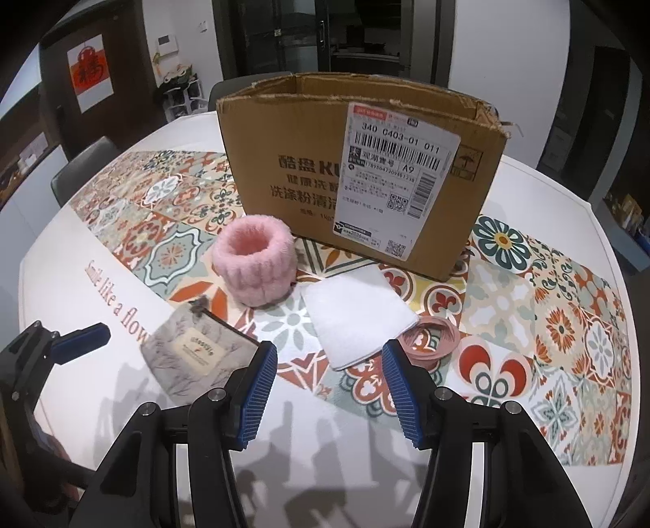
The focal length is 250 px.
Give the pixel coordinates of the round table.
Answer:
(474,484)

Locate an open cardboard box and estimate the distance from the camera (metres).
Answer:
(357, 163), 0.164 metres

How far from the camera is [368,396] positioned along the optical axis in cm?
16.8

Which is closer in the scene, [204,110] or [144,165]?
[144,165]

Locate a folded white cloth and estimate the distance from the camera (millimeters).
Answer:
[357, 314], 202 millimeters

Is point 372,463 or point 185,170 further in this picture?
point 185,170

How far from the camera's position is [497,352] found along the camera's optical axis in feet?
0.586

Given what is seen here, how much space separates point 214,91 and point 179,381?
943 millimetres

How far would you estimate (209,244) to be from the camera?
264mm

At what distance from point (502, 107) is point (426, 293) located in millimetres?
1282

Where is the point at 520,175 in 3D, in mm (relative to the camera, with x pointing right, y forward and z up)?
(395, 371, 216)

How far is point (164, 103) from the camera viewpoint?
1347 millimetres

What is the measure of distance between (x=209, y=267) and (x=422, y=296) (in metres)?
0.216

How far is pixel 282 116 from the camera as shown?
15.4 cm

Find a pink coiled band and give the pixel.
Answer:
(432,337)

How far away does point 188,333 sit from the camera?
189 millimetres

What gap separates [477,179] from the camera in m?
0.132

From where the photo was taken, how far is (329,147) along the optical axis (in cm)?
16.2

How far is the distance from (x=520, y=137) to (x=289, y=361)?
4.740ft

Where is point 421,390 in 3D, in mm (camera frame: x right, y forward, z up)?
(34, 82, -41)

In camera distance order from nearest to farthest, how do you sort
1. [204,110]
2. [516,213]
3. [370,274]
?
[370,274]
[516,213]
[204,110]

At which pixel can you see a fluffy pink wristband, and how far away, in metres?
(253, 264), 0.182 metres
